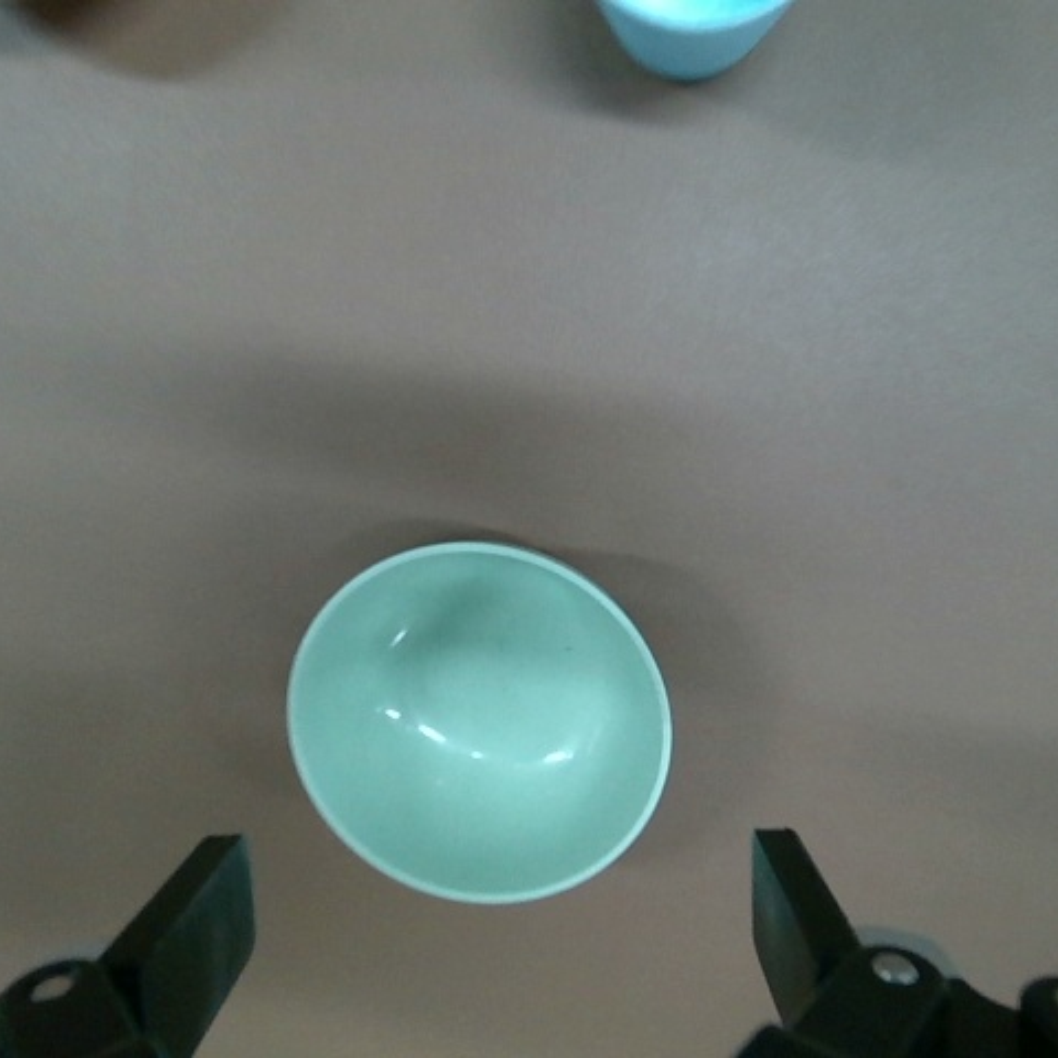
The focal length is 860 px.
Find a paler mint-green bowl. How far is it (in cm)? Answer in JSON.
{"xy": [479, 721], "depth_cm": 34.5}
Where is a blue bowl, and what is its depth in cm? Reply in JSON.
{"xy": [675, 38], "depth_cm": 23.7}
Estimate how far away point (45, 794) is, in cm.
37.8
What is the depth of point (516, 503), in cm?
32.8
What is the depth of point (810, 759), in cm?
33.9
